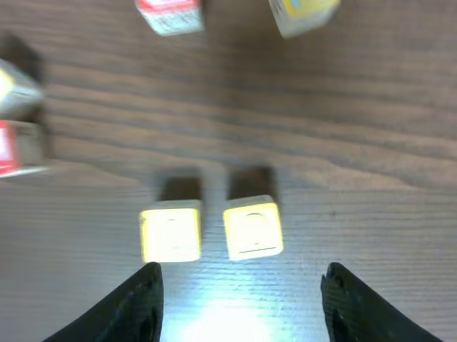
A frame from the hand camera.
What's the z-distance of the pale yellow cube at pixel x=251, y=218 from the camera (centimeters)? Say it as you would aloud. seventeen centimetres
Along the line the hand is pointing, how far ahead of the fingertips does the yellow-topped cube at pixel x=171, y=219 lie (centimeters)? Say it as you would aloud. seven centimetres
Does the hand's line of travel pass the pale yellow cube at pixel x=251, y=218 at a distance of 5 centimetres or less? yes
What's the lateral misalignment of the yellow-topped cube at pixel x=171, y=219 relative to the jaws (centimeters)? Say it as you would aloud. left: four centimetres
